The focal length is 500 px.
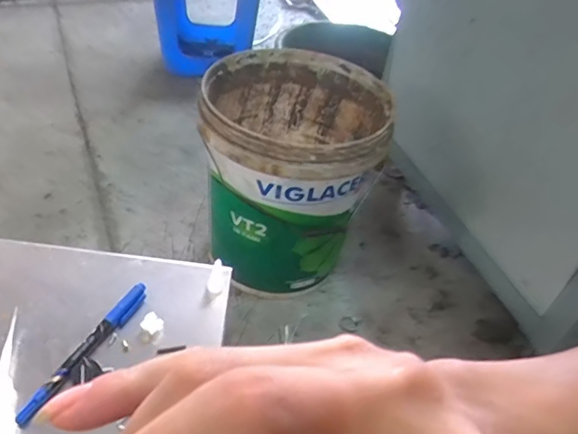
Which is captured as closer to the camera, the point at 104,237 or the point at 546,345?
the point at 546,345

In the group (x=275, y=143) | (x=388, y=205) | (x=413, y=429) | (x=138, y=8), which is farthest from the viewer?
(x=138, y=8)

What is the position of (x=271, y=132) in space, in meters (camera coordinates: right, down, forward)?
(-0.035, -0.168, 0.989)

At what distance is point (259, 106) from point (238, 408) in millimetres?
884

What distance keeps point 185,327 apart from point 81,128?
3.230 feet

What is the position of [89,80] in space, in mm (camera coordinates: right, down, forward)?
(-590, -403, 1435)

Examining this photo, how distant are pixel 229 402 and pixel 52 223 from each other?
1020 mm

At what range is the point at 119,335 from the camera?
397mm

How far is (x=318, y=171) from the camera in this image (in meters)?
0.684

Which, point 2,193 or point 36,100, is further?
point 36,100

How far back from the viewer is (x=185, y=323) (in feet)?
1.435

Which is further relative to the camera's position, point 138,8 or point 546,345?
point 138,8

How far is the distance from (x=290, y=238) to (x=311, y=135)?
0.271m

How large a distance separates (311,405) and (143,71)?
1.543 metres

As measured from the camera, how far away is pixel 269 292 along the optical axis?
911 millimetres

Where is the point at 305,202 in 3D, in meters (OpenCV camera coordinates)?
(0.025, -0.022, 0.749)

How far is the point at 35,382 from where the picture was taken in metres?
0.364

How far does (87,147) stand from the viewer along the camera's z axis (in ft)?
3.920

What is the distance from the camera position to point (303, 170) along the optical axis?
2.225 ft

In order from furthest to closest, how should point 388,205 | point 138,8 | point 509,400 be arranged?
point 138,8
point 388,205
point 509,400

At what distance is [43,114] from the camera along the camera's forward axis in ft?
4.189

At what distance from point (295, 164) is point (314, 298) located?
33.7cm

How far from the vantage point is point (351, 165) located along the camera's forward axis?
0.714 metres
